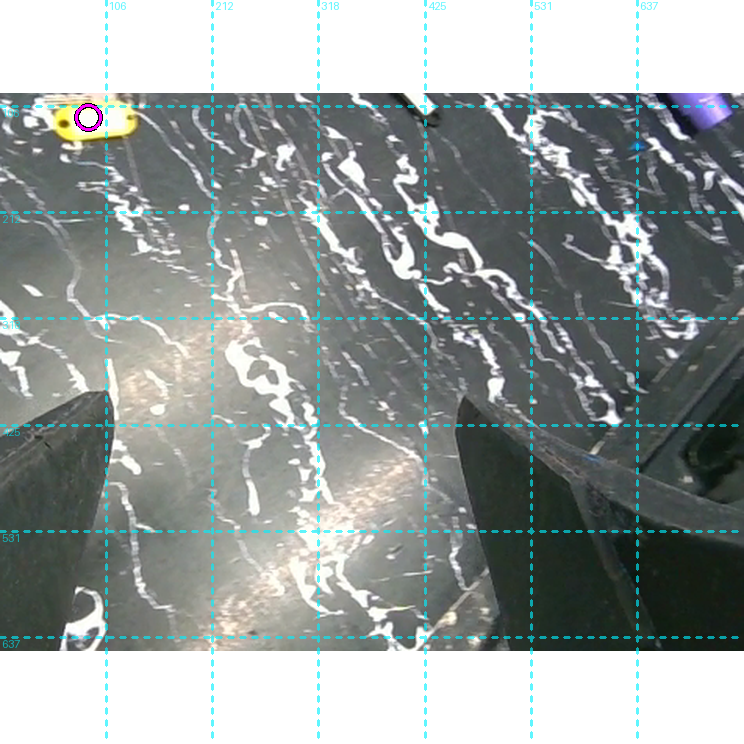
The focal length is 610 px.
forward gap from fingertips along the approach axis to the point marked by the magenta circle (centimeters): 26.0
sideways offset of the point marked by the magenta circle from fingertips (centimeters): left 12.4
